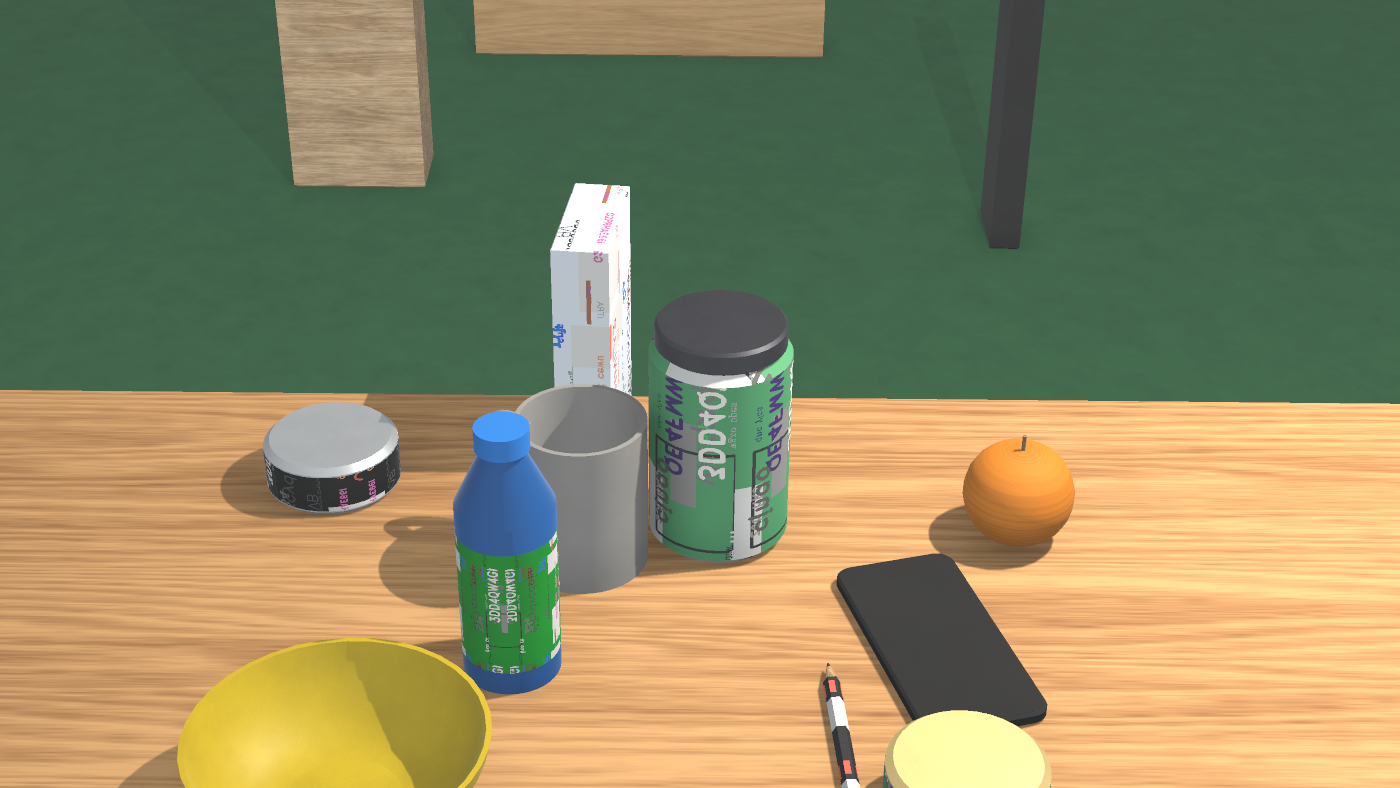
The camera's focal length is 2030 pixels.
The can at (x=332, y=458) sits 4.2 ft from the camera.
The Euclidean distance from the can at (x=332, y=458) to the jar at (x=719, y=425) measures 0.8 ft.
Seen from the camera, the spot at pixel (x=634, y=31) lies further off than the jar at (x=719, y=425) by about 10.3 ft.
